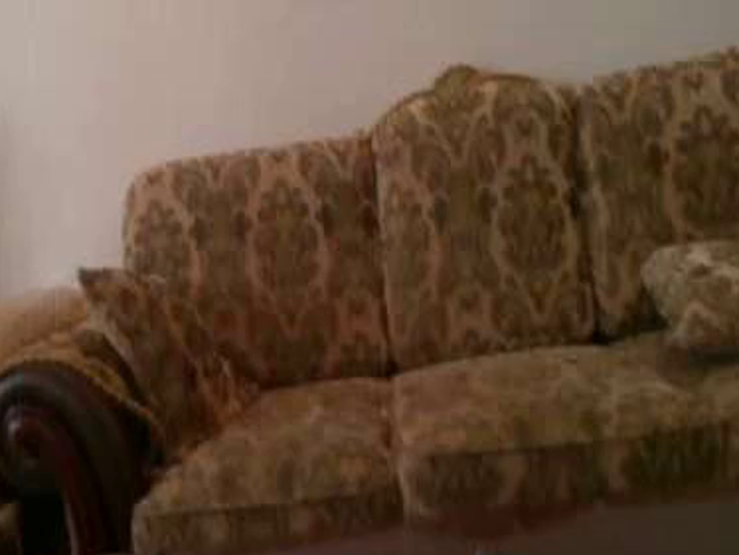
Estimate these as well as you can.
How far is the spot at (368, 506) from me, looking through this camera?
Close to 116.9 cm.
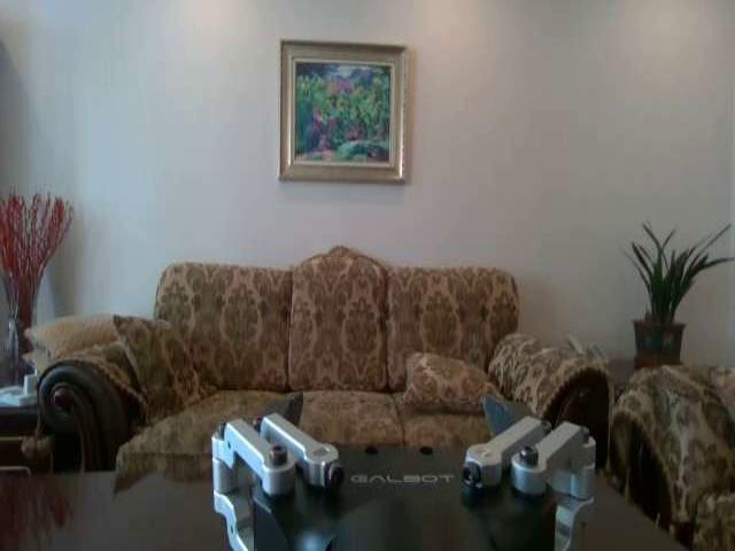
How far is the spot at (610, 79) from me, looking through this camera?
Close to 240.7 cm.
